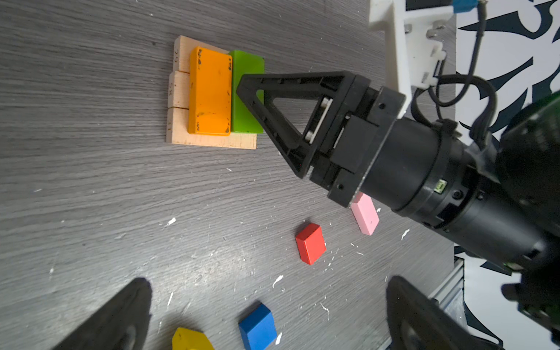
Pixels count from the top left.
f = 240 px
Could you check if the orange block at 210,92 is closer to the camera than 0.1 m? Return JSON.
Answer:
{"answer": false}
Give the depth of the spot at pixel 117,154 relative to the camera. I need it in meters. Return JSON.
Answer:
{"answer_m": 0.160}
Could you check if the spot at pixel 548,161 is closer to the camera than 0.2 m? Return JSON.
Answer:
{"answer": true}
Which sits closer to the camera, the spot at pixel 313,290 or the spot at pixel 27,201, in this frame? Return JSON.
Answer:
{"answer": "spot at pixel 27,201"}
